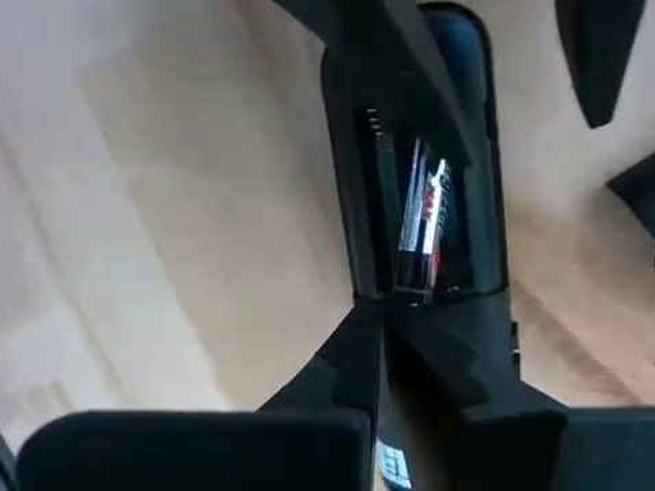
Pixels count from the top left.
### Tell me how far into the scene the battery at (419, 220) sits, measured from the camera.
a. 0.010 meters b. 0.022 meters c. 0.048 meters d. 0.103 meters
d

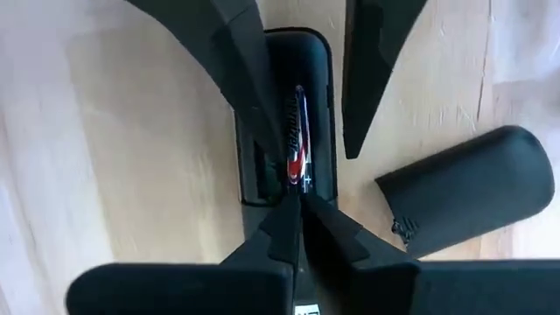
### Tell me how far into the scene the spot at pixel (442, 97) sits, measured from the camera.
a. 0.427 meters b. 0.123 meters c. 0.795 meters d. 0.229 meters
b

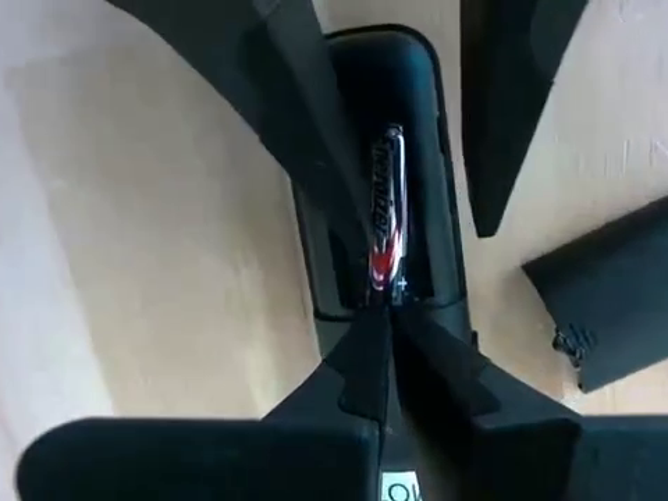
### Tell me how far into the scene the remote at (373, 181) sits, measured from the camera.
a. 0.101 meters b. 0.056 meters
a

